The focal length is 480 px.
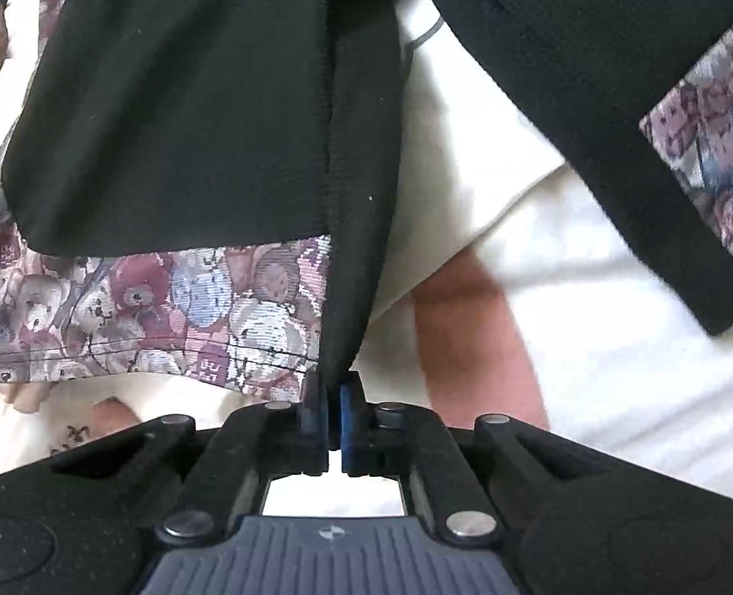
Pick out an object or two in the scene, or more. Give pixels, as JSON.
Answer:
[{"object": "bear-print garment", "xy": [145, 304]}]

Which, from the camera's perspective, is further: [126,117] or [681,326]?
[126,117]

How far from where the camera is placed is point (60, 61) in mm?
226

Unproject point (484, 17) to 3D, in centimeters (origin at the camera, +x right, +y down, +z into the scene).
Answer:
(4.5, -10.3, 15.3)

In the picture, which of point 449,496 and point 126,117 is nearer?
point 449,496

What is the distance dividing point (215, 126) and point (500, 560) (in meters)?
0.187

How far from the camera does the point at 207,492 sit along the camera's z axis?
0.067m

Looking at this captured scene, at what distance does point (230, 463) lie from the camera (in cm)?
7.6

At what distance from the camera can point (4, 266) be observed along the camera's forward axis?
9.70 inches

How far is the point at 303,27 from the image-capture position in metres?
0.172

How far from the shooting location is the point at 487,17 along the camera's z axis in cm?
15.3

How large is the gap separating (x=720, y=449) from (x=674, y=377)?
43 millimetres

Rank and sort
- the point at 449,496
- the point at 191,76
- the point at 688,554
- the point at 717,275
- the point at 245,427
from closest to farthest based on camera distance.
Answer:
1. the point at 688,554
2. the point at 449,496
3. the point at 245,427
4. the point at 717,275
5. the point at 191,76

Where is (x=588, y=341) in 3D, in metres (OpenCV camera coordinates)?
(0.085, 0.017, 0.170)

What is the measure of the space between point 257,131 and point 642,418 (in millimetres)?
189

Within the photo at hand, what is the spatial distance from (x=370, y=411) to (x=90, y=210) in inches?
8.14

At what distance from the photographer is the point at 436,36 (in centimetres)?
16.6

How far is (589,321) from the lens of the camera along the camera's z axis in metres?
0.170
